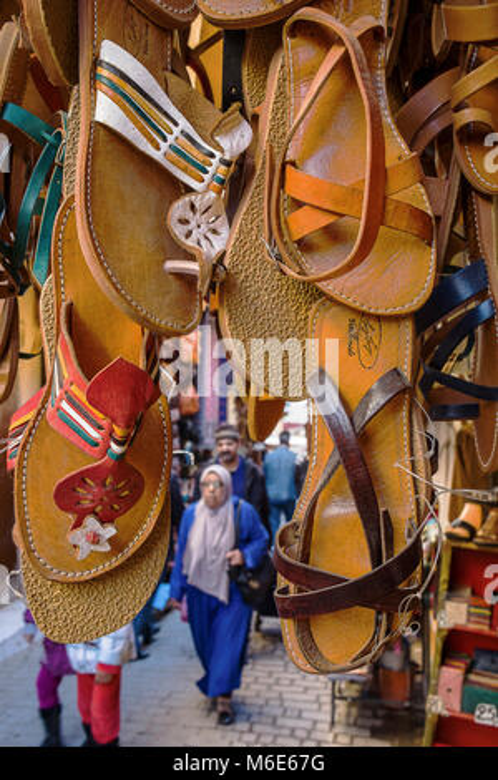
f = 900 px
The range from the camera to the leather sandal at 92,463 is sixty centimetres.
The Euclidean distance from the brown leather sandal at 356,500 to the leather strap at 372,138 measures twenty-three centimetres.
Between the surface at 133,302 and the surface at 483,17, the one that comes first in depth is the surface at 133,302.
Of the leather strap at 372,138 and the surface at 390,442, the one farther from the camera is the surface at 390,442.
The brown leather sandal at 356,500 sits fifty-nine centimetres from the camera.
From where the picture was taken, the surface at 248,261 is about fifty-eight centimetres away.
